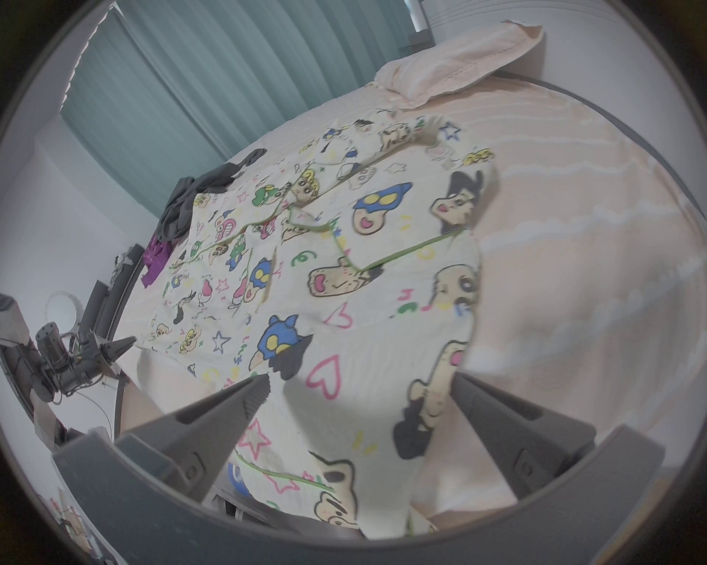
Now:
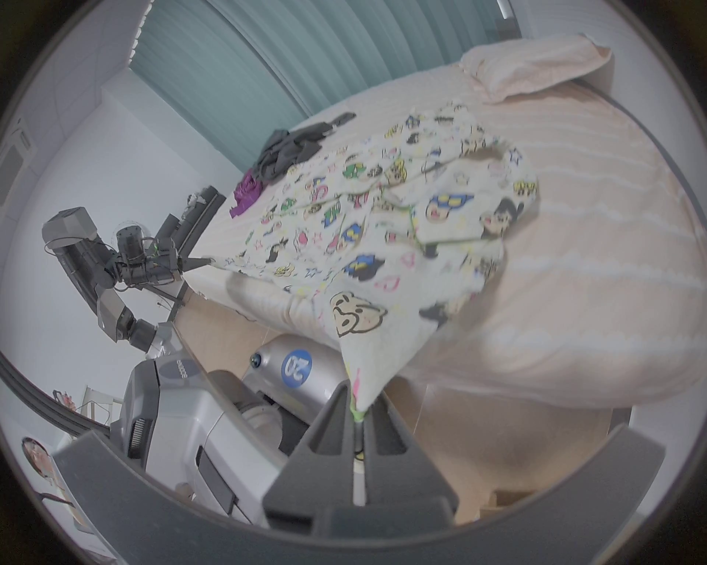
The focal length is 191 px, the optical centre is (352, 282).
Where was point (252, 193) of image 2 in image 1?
[160, 256]
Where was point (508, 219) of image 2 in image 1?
moved
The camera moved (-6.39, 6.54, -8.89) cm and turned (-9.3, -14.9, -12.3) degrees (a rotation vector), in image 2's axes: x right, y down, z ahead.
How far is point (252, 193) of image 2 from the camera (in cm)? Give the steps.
Same point in image 1: (160, 256)
Lens distortion: too large to triangulate
Depth ~ 64.9 cm
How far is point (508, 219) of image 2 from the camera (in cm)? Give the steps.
Same point in image 1: it moved, so can't triangulate
Depth ~ 15.5 cm
